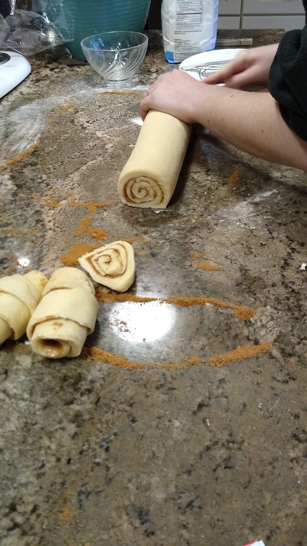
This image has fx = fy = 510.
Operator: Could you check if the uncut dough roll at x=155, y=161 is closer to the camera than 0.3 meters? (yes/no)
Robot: no
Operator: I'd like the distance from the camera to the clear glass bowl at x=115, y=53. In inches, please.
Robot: ~42 inches
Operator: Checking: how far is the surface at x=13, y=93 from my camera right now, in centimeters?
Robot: ~104 centimeters
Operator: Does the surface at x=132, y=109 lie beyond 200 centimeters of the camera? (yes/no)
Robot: no
